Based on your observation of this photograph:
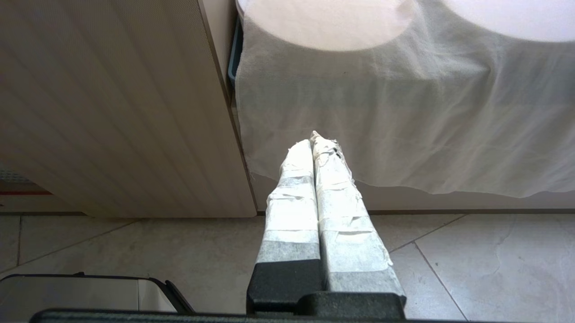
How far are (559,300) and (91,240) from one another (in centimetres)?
108.0

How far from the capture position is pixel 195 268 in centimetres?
66.9

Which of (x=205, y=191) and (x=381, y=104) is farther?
(x=205, y=191)

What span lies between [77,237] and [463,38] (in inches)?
35.34

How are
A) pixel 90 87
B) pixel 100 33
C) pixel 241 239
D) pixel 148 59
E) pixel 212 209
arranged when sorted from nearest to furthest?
pixel 100 33 → pixel 148 59 → pixel 90 87 → pixel 212 209 → pixel 241 239

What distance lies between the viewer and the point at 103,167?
19.46 inches

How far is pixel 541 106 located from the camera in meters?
0.376

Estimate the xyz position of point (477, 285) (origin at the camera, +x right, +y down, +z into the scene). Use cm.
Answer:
(42.2, 26.7, 62.7)

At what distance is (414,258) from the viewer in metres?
0.661

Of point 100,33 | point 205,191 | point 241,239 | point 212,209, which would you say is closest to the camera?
point 100,33

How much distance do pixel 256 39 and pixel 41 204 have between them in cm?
69.7

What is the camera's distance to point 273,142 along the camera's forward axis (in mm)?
430

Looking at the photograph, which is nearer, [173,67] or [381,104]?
[173,67]

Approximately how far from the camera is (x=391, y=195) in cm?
60.9

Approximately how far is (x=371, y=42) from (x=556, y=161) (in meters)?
0.372

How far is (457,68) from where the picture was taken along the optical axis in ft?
1.153

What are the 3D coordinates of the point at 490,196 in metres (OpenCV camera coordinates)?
(0.441, 0.069, 0.616)

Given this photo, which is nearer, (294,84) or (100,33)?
(100,33)

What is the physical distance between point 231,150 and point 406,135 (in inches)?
10.32

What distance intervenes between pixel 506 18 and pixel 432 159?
0.209 meters

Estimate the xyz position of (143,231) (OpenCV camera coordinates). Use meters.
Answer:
(-0.360, 0.168, 0.721)

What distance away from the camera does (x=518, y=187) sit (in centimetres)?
52.8

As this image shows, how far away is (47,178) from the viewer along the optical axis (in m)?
0.526
